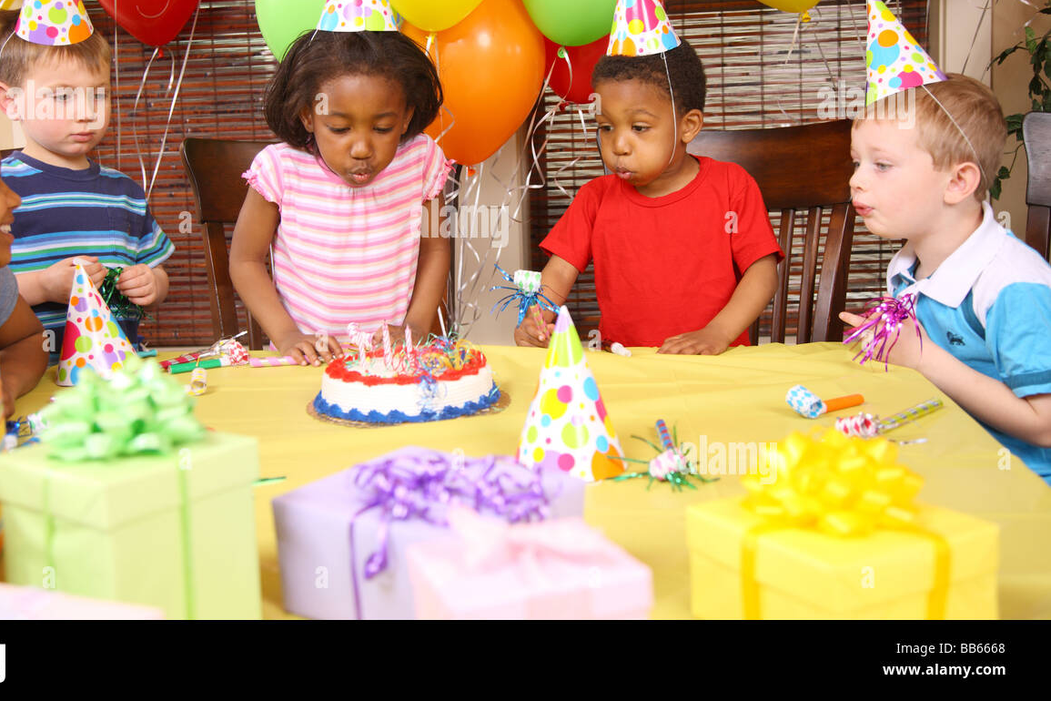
the purple ribbon bow @ (440, 494) z distance from camera (mm):
1236
3D dist the yellow gift box @ (839, 543) to the purple ribbon bow @ (440, 494) (mm):
335
the spot at pixel (61, 443)–the green gift box @ (138, 527) distance (mm):
101
sensor-to-yellow gift box @ (839, 543) distance (mm):
1106
the green gift box @ (138, 527) observed depth (mm):
1150
direct distance the spot at pixel (150, 536)–the spot at pixel (558, 554) (mm):
328
lens-to-spot at pixel (61, 443) distance (mm):
1185
